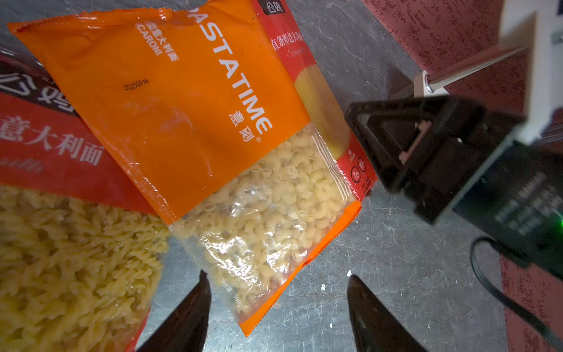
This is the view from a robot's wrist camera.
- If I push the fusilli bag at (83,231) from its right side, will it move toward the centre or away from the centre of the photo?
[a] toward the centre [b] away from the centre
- b
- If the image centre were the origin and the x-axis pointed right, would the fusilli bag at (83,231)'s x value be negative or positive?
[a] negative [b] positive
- a
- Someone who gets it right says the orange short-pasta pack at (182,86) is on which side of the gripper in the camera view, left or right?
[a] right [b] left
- b
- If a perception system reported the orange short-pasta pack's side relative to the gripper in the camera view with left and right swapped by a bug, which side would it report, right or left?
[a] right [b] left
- a
